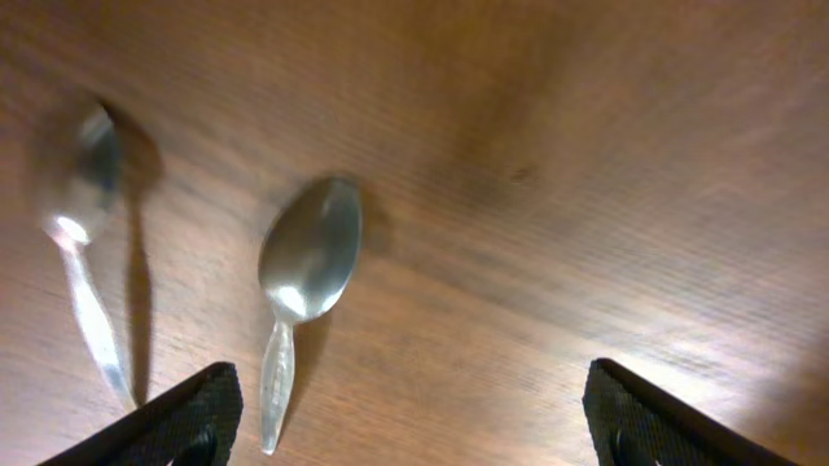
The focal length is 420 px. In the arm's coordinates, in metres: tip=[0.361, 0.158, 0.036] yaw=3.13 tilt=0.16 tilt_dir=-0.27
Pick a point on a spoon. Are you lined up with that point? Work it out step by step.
Spoon: pixel (312, 240)
Spot straight below the gripper: (432, 288)
Offset right in the image ≈ -0.034 m
Offset up in the image ≈ 0.019 m
Image right, in the arm's axes = (cos(yaw), sin(yaw)) = (cos(3.13), sin(3.13)) = (-1.000, 0.012)
Image up, in the arm's axes = (-sin(yaw), cos(yaw)) = (-0.012, -1.000)
Move = offset right × image right + offset up × image up = -0.034 × (-1.000, 0.012) + 0.019 × (-0.012, -1.000) = (0.034, -0.019) m
Goal = tip + move = (0.361, 0.158) + (0.034, -0.019) = (0.395, 0.139) m
Length of the move = √(0.034² + (-0.019)²) = 0.039 m
Lined up (within 0.02 m)? 0.039 ≥ 0.02, so no
